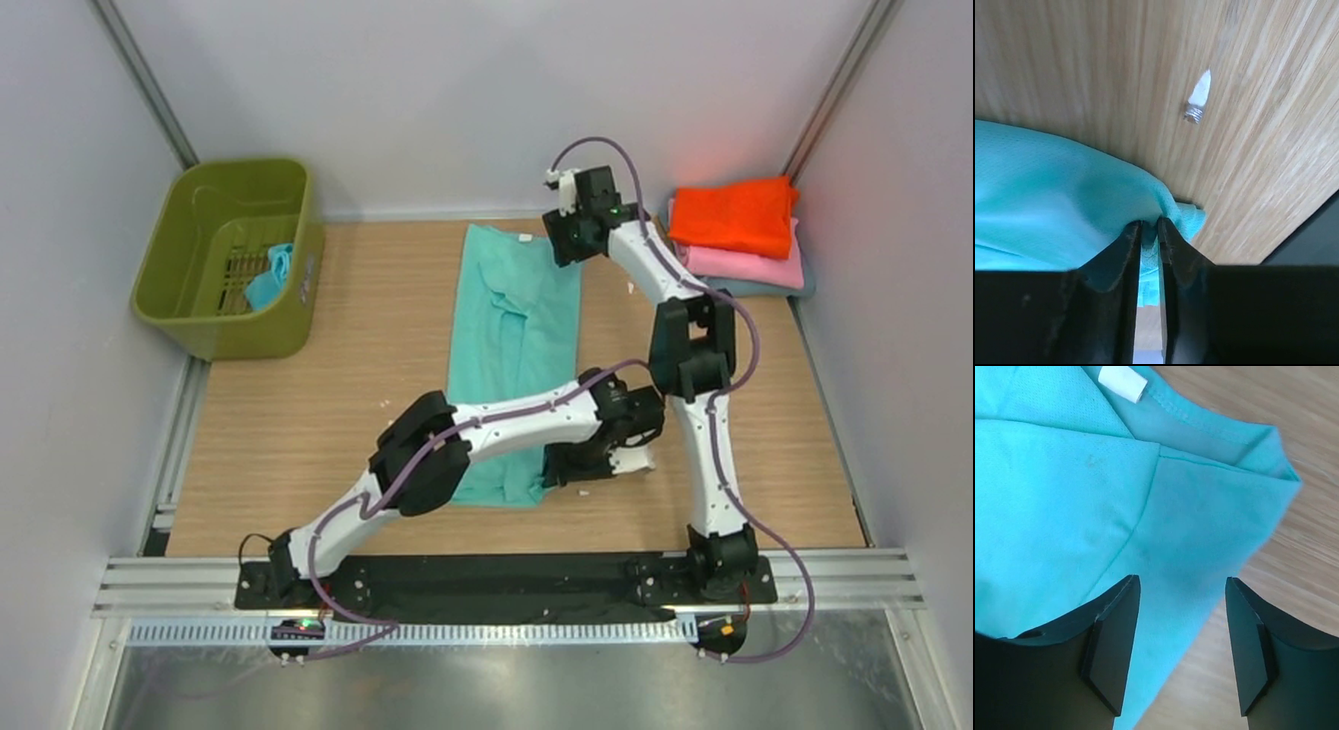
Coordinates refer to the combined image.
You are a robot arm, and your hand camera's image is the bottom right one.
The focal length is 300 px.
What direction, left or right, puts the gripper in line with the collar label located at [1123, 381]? Left
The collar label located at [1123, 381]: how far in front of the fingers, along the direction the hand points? 0.095 m
